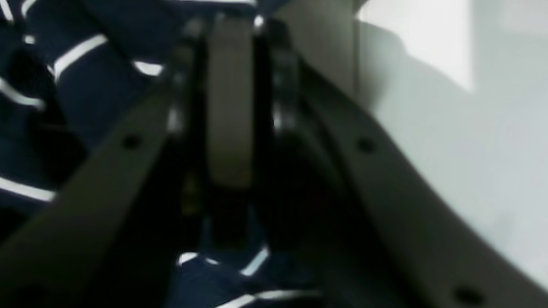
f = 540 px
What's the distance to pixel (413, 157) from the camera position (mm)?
158
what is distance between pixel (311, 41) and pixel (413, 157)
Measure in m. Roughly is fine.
0.04
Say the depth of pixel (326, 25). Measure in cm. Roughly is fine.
15
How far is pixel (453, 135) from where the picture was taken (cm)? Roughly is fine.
15
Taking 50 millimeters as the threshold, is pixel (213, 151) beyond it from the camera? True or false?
True.
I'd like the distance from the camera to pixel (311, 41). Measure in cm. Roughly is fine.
16
